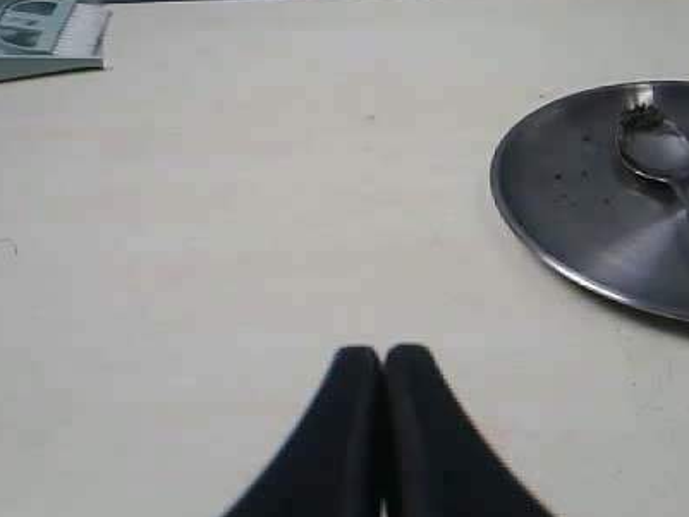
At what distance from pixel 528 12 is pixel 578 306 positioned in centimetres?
31.2

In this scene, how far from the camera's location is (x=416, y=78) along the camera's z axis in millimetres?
545

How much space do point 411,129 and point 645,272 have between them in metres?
0.172

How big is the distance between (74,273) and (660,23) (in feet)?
1.396

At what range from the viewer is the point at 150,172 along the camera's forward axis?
48.4 cm

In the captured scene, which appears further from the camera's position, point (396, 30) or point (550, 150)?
point (396, 30)

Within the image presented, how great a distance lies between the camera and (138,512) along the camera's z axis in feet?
1.029

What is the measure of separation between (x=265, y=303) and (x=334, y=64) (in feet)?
0.770

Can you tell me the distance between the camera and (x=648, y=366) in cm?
34.5

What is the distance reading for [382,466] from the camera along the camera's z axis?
0.097 meters

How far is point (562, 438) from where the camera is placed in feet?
1.056

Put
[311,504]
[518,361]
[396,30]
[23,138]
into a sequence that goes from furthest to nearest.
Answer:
[396,30]
[23,138]
[518,361]
[311,504]

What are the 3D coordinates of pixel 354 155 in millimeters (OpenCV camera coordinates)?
(6, -59, 481)

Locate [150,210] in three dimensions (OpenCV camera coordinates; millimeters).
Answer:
(-103, -26, 455)

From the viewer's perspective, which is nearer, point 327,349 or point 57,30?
point 327,349

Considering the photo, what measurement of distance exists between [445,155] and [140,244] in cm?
17.4

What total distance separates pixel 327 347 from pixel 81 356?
0.349 feet

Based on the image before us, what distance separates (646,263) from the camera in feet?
1.269

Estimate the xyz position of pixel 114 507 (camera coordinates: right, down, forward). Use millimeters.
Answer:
(-82, 88, 316)

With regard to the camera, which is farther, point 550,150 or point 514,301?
point 550,150

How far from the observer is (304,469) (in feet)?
0.280

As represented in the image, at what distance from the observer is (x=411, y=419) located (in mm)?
95

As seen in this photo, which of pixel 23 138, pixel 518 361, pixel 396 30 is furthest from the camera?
pixel 396 30
